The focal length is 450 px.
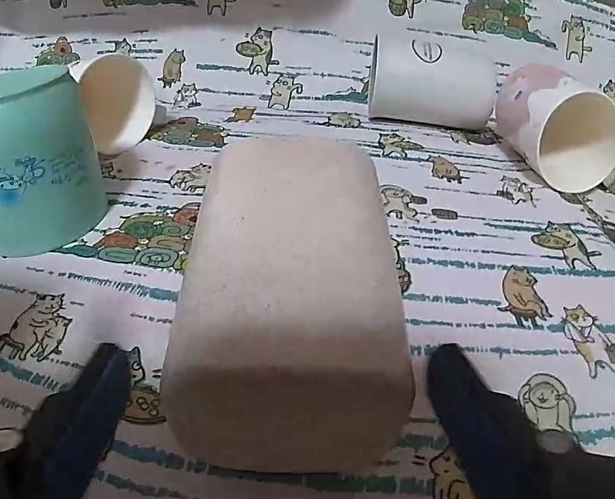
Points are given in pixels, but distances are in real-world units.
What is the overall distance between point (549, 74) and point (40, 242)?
1.203 ft

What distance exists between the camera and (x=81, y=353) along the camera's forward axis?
0.170 meters

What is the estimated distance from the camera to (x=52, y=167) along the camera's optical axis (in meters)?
0.204

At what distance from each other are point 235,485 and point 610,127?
0.341m

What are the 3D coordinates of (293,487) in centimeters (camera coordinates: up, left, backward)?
(-7.8, 0.3, -13.3)

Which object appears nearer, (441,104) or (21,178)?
(21,178)

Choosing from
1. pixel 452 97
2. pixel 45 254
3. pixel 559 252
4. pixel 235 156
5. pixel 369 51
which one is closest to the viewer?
pixel 235 156

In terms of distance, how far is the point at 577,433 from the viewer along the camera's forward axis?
147 millimetres

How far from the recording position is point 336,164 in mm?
157

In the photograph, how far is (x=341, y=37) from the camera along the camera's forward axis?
432 mm

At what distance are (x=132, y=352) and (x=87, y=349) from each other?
21 mm

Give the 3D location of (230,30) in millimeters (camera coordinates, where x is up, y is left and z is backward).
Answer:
(231, 79, -433)

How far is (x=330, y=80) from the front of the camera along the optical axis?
0.441 metres

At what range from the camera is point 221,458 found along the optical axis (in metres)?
0.124

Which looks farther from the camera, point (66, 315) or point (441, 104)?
point (441, 104)

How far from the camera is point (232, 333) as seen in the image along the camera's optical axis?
0.104 metres

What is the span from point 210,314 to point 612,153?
33.3 centimetres

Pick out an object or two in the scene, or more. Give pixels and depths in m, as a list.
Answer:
- beige cup (290, 298): 0.112 m
